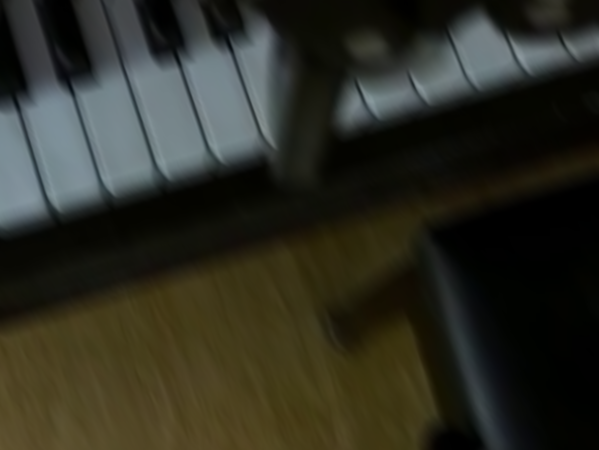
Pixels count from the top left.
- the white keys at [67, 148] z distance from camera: 407 mm
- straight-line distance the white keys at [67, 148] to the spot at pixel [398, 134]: 147 mm
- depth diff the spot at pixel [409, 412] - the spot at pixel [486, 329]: 467 mm
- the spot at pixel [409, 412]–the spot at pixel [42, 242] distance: 830 mm
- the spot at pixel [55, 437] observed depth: 1097 mm
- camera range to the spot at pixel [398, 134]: 451 mm
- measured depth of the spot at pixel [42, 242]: 414 mm
